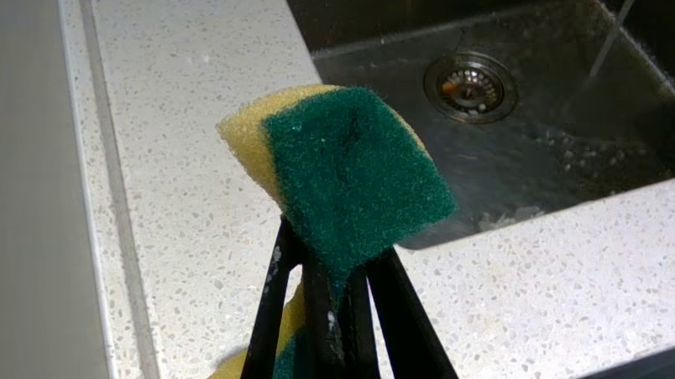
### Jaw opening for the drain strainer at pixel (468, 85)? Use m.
~0.114 m

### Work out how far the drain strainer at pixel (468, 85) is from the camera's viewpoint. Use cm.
~67.5 cm

